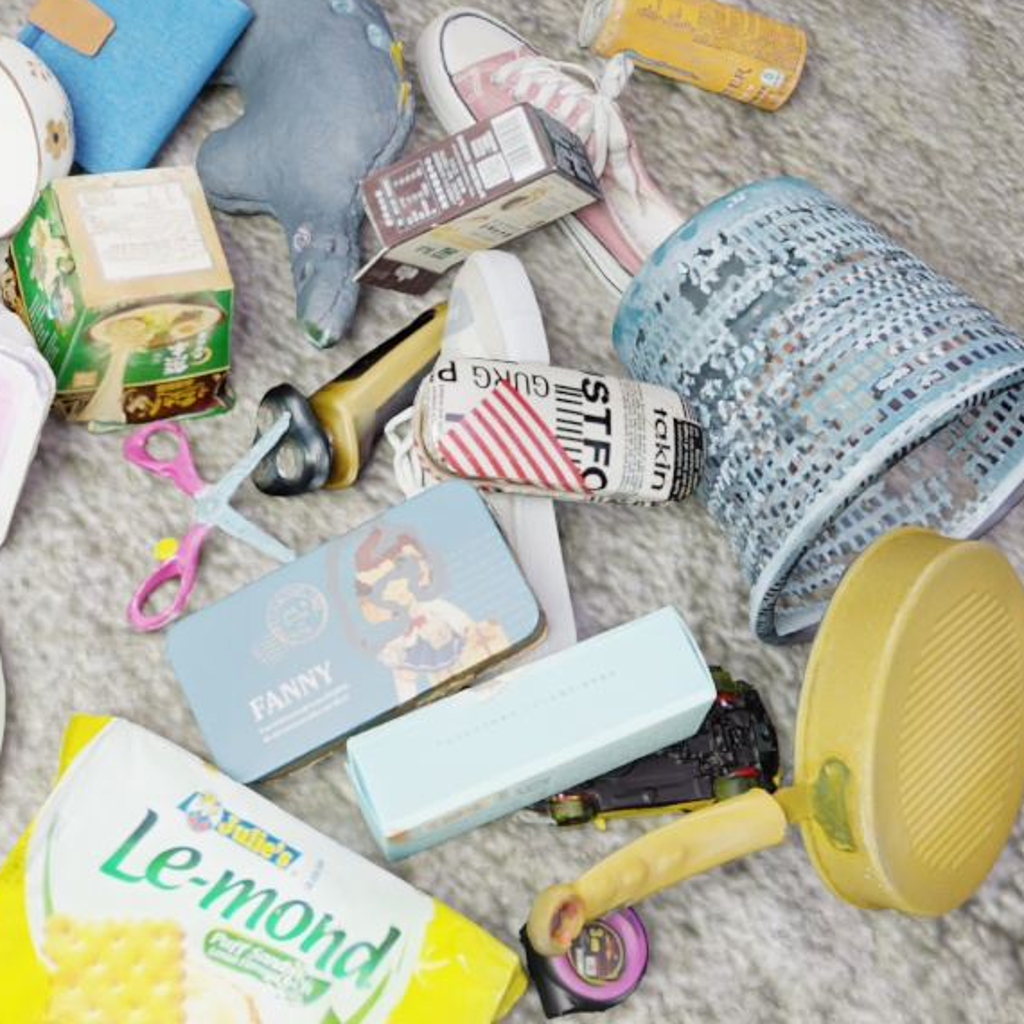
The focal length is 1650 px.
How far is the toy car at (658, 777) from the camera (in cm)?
85.0
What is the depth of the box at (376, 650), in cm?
79.1
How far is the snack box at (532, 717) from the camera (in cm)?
79.2
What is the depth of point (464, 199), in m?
0.89
